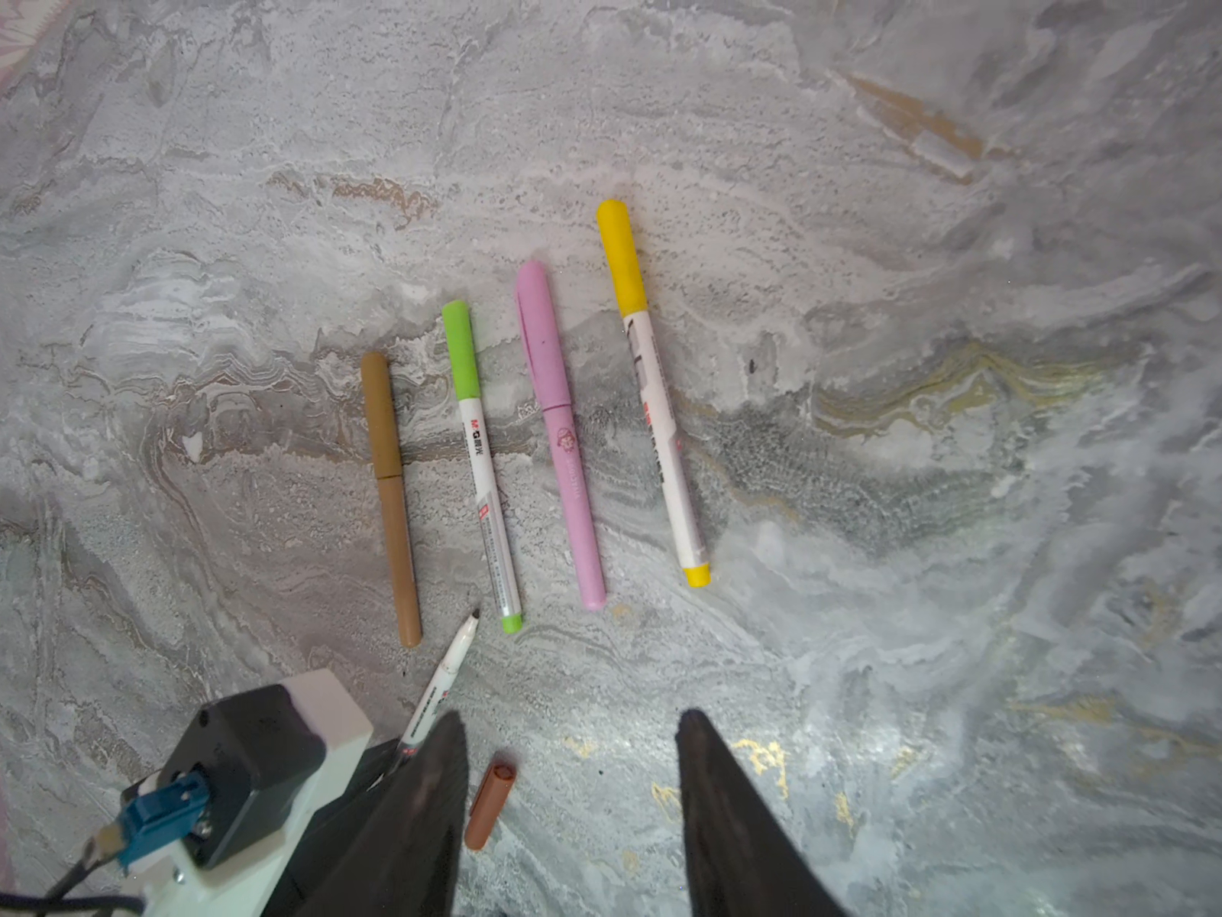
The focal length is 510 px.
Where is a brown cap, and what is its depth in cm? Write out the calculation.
Location: (496, 788)
Opposite edges: (468, 847), (506, 763)
Size in pixels = sqrt((506 - 468)^2 + (847 - 763)^2) = 92 px
True size: about 4.3 cm
Depth = focal length * true size / size in pixels = 510 * 4.3 / 92 = 23.8 cm
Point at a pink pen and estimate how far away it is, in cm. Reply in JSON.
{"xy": [531, 291], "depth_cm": 21.4}
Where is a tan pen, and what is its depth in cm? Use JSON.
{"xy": [373, 364], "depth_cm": 25.3}
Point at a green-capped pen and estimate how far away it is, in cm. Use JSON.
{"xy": [454, 313], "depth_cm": 23.3}
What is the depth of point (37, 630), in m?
0.43
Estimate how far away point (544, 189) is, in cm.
22.2
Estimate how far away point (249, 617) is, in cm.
31.8
